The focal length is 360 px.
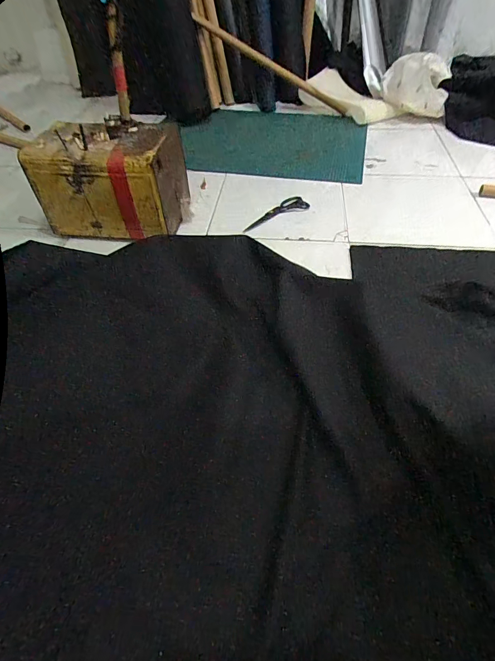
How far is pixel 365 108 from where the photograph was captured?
1528 mm

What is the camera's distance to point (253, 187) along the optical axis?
1191 millimetres

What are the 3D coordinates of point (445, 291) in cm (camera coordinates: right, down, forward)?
(45.6, -9.1, 83.3)

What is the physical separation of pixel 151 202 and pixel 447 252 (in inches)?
29.58

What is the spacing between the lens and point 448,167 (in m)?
1.244

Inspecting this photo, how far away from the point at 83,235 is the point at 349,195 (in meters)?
0.835

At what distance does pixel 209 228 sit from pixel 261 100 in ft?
2.859

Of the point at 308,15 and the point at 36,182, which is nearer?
the point at 36,182

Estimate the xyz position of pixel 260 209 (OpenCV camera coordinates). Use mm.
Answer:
(42, -405, 1208)

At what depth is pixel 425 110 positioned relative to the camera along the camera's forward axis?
149.5cm

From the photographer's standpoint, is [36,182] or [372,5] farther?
[372,5]

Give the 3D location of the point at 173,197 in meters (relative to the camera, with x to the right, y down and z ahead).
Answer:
(-0.195, -0.347, 0.946)

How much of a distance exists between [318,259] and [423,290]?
10.24 inches

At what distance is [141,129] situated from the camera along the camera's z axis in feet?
2.958

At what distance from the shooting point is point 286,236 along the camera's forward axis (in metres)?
1.002

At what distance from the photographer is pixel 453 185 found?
3.973 feet

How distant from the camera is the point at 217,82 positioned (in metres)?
1.466

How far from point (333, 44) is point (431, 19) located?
47.4cm

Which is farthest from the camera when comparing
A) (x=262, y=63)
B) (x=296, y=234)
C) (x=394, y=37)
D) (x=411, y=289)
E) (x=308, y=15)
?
(x=394, y=37)

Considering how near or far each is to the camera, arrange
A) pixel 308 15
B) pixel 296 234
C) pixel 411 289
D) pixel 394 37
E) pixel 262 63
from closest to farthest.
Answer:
pixel 411 289 → pixel 296 234 → pixel 262 63 → pixel 308 15 → pixel 394 37

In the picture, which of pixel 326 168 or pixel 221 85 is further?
pixel 326 168

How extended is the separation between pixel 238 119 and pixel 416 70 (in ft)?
2.448

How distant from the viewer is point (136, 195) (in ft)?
2.856
